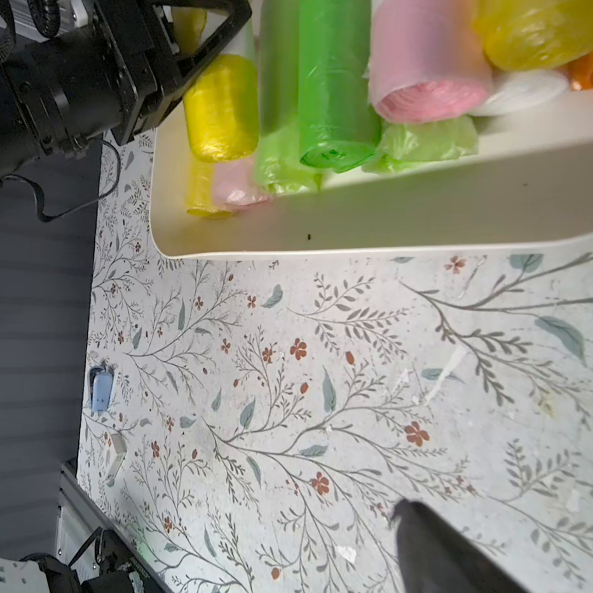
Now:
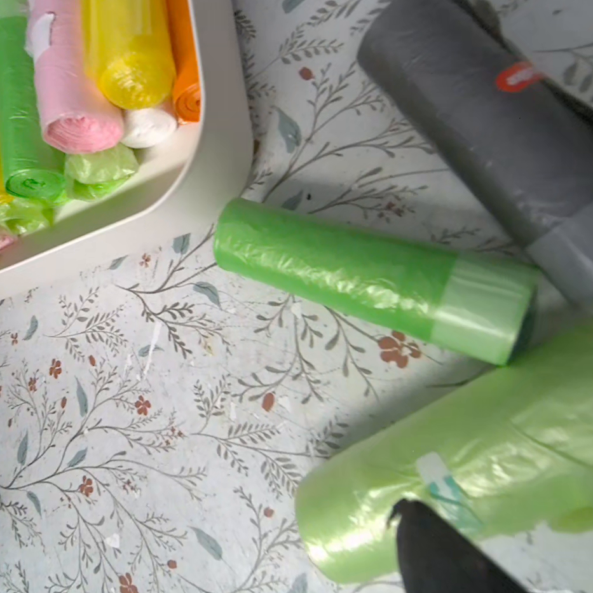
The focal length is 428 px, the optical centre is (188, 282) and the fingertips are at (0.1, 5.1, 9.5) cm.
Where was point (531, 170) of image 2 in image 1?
out of view
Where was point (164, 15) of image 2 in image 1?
out of view
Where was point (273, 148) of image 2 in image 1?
out of view
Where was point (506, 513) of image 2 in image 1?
out of view
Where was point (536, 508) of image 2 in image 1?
out of view
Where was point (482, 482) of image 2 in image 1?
out of view
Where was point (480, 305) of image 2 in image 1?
out of view
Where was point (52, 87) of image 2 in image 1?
[407, 38]
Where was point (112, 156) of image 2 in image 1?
[448, 129]
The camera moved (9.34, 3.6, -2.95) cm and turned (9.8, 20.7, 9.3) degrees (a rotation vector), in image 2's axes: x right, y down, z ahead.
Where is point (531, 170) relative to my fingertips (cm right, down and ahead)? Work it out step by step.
Match in image 1: out of view, so can't triangulate
Depth: about 16.8 cm
Right of the camera: about 13.5 cm
Down from the camera: about -4.1 cm
From the fingertips = (right, down, depth) - fingertips = (13.5, -4.1, 16.8) - (0.1, 5.1, 9.5) = (13.4, -9.2, 7.3) cm
Is that point where the fingertips would close? no
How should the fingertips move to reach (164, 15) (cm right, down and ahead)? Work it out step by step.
Match in image 1: out of view, so can't triangulate
Depth: about 25.5 cm
Right of the camera: about -1.4 cm
Down from the camera: about -14.8 cm
From the fingertips = (right, down, depth) - fingertips = (-1.4, -14.8, 25.5) - (0.1, 5.1, 9.5) = (-1.5, -19.9, 16.0) cm
Is that point where the fingertips would close? no
